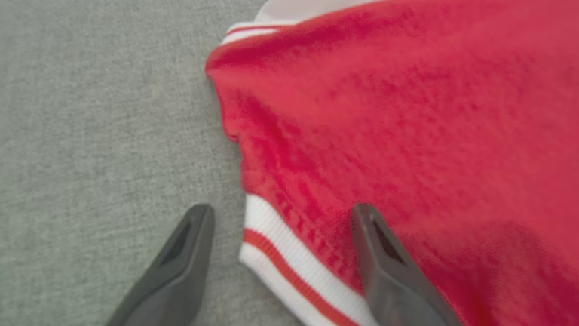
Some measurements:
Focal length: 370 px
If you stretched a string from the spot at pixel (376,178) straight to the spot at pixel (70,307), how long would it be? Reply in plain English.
The real-world distance between the spot at pixel (376,178) and the spot at pixel (70,307) is approximately 8.8 cm.
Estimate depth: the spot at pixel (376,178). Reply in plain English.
The camera sees the spot at pixel (376,178) at a depth of 10.1 cm.
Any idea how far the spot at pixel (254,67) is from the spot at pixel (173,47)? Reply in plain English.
The 3D distance between the spot at pixel (254,67) and the spot at pixel (173,47) comes to 4.2 cm.
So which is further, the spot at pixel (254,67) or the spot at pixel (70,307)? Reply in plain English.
Given the spot at pixel (254,67) and the spot at pixel (70,307), the farther one from the lens is the spot at pixel (254,67).
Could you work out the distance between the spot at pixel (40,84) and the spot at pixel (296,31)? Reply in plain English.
The straight-line distance between the spot at pixel (40,84) and the spot at pixel (296,31) is 9.7 cm.
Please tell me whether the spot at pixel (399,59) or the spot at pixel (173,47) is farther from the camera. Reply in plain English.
Of the spot at pixel (399,59) and the spot at pixel (173,47), the more remote from the camera is the spot at pixel (173,47).
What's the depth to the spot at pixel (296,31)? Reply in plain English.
The estimated depth of the spot at pixel (296,31) from the camera is 12.2 cm.
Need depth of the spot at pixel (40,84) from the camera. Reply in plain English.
The spot at pixel (40,84) appears at a camera distance of 14.0 cm.
